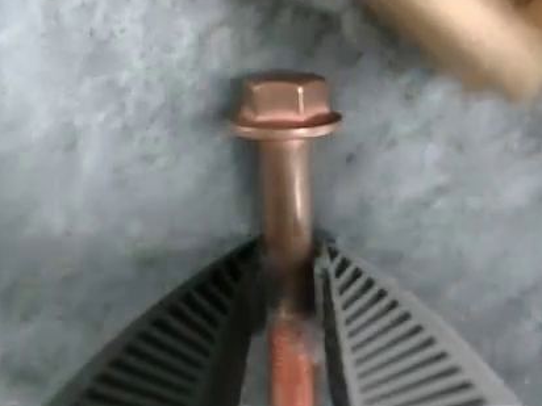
nearer the camera? the surface at x=157, y=335 or the surface at x=84, y=201
Answer:
The surface at x=157, y=335.
